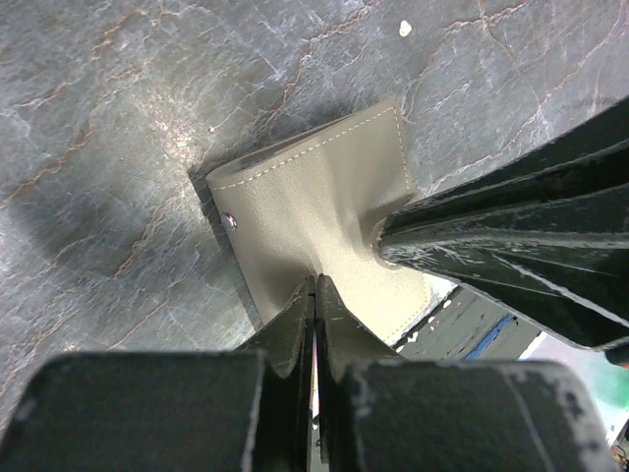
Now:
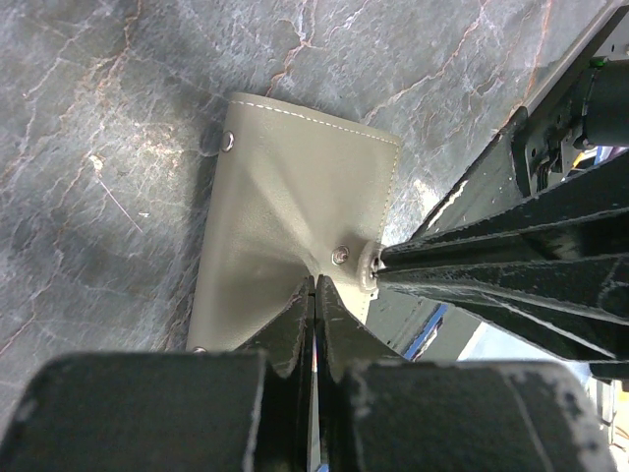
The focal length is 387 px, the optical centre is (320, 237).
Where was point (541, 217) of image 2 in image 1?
moved
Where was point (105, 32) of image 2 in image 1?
[272, 92]
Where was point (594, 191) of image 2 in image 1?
moved
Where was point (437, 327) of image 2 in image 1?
hidden
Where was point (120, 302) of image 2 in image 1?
[226, 303]
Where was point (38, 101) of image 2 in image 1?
[216, 136]
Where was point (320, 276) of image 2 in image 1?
moved
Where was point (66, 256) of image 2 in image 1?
[201, 257]
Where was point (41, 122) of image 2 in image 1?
[214, 151]
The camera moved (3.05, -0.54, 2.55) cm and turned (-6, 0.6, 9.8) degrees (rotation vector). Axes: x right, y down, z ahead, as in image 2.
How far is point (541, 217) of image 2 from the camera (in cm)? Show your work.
Same point in image 1: it moved, so can't triangulate
Depth: about 11.0 cm
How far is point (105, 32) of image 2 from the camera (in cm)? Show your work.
Same point in image 1: (272, 92)
Lens distortion: small
Without the rotation = (272, 92) rotated by (6, -0.6, -9.8) degrees = (237, 55)
Disparity in x = 237 - 105 = 132 px
Pixels from centre = 237 - 320 = -83 px
Depth = (focal length * move right - pixels from centre * move ahead) / disparity = (387 * 3.05 - (-83) * 2.55) / 132 = (1180.35 - (-211.65)) / 132 = 1392 / 132 = 10.5 cm
